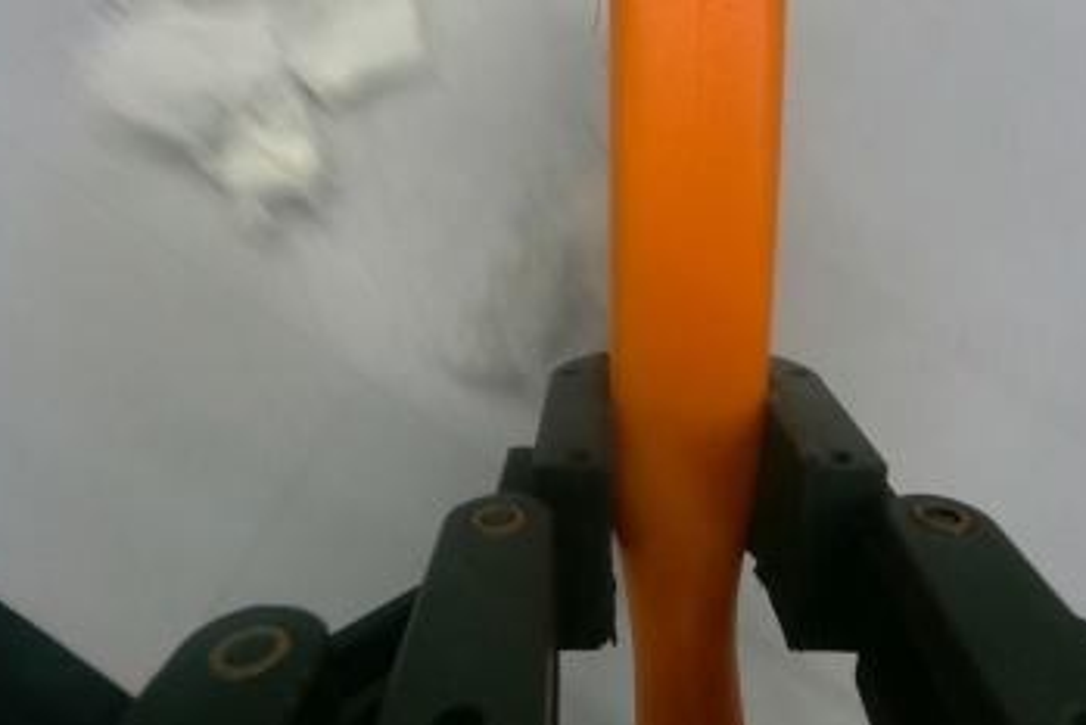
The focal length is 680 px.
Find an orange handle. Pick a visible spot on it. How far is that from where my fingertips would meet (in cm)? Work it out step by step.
Where the fingertips would meet: pixel (671, 412), depth ≈ 11.2 cm
Orange handle: pixel (698, 48), depth ≈ 7.9 cm
Forward = object depth − fingertip depth = 7.9 − 11.2 = -3.3 cm
Right of the fingertips ≈ 0.1 cm
Down from the fingertips ≈ -4.4 cm
Total distance = √(forward² + right² + down²) = √((-3.3)² + 0.1² + (-4.4)²) = 5.5 cm
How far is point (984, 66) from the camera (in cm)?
18.0
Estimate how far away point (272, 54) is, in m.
0.190
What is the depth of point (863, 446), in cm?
7.9
